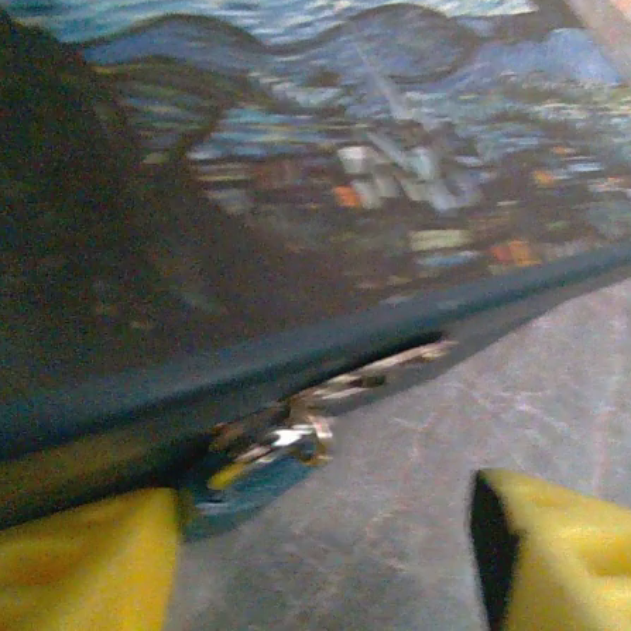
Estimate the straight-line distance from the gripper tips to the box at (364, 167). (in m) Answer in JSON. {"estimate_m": 0.056}
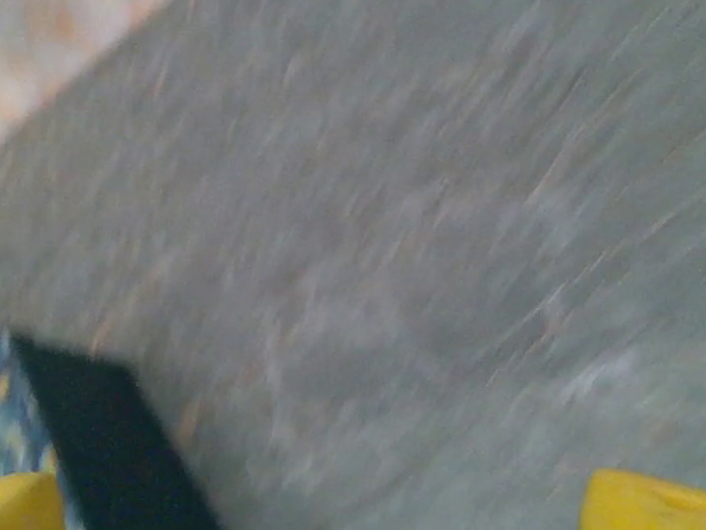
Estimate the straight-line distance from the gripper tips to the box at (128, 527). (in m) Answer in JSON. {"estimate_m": 0.187}
